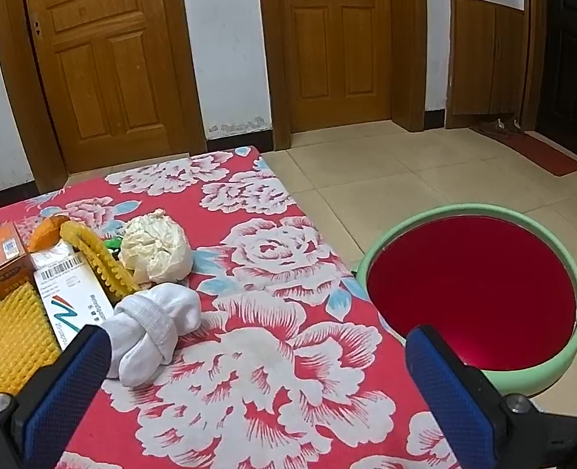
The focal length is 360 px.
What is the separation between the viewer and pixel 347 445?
0.561 ft

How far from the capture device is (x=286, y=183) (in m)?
1.603

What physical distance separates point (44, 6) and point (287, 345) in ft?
6.988

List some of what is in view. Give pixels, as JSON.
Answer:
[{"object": "green-rimmed basin", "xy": [570, 345]}]

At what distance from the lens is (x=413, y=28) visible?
174.5 cm

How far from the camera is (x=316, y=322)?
249mm

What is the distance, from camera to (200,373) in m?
0.217

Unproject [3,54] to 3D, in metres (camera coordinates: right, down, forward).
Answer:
(-1.378, -0.888, 1.167)

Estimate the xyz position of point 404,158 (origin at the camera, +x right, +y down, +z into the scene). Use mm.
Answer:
(612, -390, 1776)

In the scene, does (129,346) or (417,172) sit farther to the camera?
(417,172)

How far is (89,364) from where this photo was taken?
3.44 inches

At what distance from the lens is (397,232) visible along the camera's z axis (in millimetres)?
394

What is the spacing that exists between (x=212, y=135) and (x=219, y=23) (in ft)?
1.932

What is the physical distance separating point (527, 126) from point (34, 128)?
3.233m

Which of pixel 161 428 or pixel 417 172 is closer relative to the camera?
pixel 161 428

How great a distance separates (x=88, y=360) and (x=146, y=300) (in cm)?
12.8

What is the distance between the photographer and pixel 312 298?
0.268 meters

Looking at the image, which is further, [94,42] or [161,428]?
[94,42]
